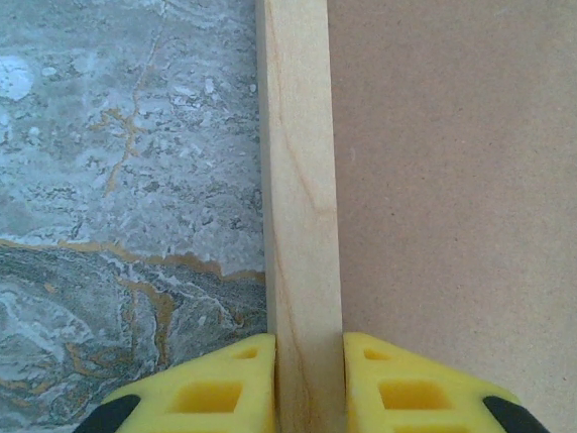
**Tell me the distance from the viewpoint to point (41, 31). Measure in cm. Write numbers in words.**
nine centimetres

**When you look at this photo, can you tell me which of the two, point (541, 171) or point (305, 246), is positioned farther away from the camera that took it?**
point (541, 171)

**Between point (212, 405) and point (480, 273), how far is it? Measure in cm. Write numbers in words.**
eight centimetres

